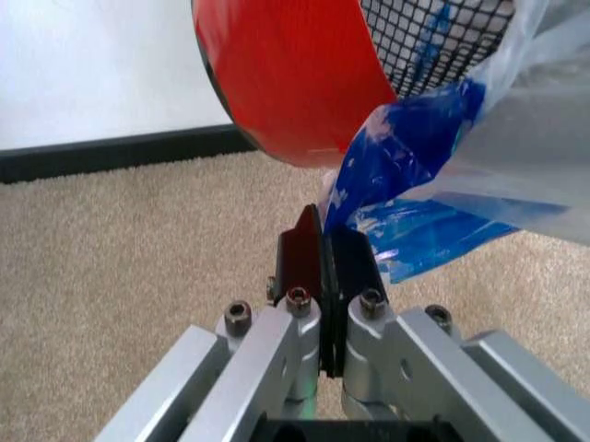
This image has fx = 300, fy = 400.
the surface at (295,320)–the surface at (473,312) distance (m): 0.445
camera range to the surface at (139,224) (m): 0.479
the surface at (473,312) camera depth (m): 0.433
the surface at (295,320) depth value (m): 0.083
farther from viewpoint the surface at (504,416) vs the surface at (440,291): surface at (440,291)
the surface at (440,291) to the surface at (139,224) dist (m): 0.473
